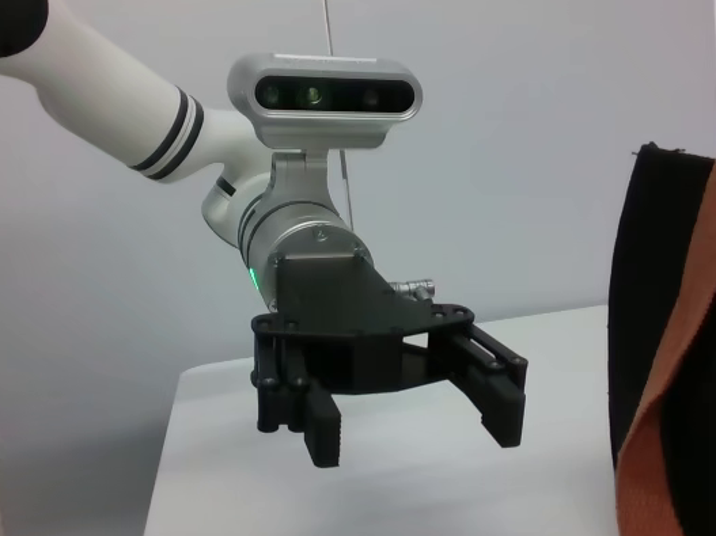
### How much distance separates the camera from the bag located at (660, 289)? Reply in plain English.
33.7 centimeters from the camera.

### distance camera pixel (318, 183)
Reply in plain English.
Close to 51.5 centimeters.

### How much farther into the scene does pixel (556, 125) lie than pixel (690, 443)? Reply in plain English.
About 54.1 centimeters.

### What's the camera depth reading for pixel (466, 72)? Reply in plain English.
It's roughly 83.0 centimeters from the lens.

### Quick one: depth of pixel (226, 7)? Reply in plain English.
Looks like 78.6 centimeters.

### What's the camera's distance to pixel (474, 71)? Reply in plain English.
Depth: 83.0 centimeters.

